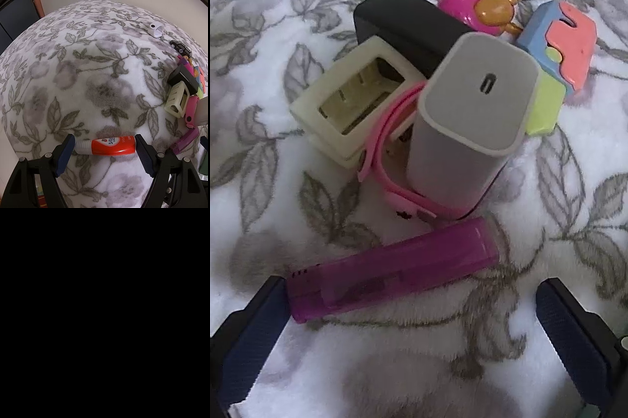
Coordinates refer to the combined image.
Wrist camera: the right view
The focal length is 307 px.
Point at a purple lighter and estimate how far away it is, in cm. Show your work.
Location: (393, 267)
Edge pixels: (384, 245), (400, 296)
Size in pixels = √((400 − 384)² + (296 − 245)²) = 53 px
True size ≈ 1.9 cm
Distance from the camera = focal length × true size ÷ size in pixels = 307 × 1.9 ÷ 53 = 11.0 cm
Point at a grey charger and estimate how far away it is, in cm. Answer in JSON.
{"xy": [467, 118], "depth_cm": 7.1}
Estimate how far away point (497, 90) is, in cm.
7.5
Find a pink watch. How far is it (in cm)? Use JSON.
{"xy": [400, 188], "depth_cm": 10.4}
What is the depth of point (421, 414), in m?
0.092
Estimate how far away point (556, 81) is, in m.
0.132
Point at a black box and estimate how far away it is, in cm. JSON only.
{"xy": [406, 26], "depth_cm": 11.4}
